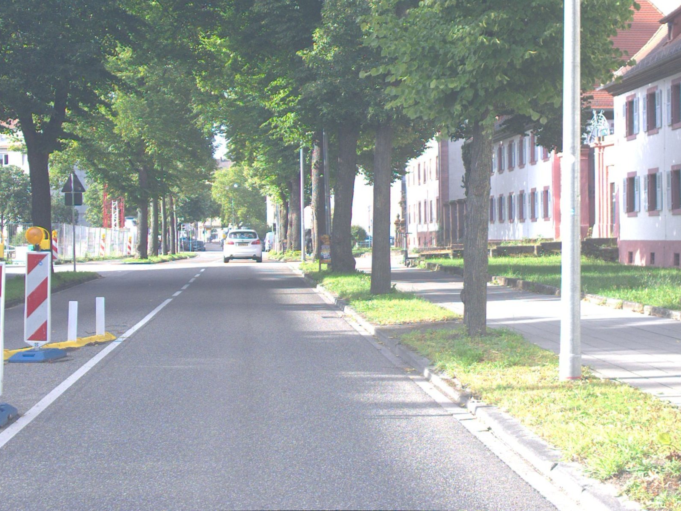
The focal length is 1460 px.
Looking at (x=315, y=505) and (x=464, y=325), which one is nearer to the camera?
(x=315, y=505)

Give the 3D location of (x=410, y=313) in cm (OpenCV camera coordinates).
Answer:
(110, 90, 2280)

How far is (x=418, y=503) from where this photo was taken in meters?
8.13

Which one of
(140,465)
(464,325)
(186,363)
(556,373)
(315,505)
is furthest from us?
(464,325)

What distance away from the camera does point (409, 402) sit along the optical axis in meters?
12.9

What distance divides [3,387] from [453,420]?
356 cm

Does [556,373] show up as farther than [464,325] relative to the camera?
No

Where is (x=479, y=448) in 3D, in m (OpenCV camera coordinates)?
(0.98, 1.35, 10.27)

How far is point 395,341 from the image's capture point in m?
19.7

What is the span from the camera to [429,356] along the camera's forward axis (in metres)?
16.4

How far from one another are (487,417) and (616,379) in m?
2.00

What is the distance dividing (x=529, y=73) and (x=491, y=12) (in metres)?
0.83

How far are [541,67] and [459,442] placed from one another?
8017mm

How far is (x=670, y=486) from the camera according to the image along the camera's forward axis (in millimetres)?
7762

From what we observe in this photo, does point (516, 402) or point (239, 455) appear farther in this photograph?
point (516, 402)

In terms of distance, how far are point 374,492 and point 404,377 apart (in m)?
6.58

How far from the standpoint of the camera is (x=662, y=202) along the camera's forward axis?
179 ft

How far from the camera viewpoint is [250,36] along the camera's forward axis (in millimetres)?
47041

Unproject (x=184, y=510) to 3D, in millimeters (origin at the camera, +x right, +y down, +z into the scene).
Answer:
(-841, 1369, 7886)

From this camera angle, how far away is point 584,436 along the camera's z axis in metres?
9.80

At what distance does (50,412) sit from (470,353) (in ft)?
18.3

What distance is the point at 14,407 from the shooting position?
11.5m

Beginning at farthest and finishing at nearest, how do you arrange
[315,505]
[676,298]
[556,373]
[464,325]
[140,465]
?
[676,298] > [464,325] > [556,373] > [140,465] > [315,505]
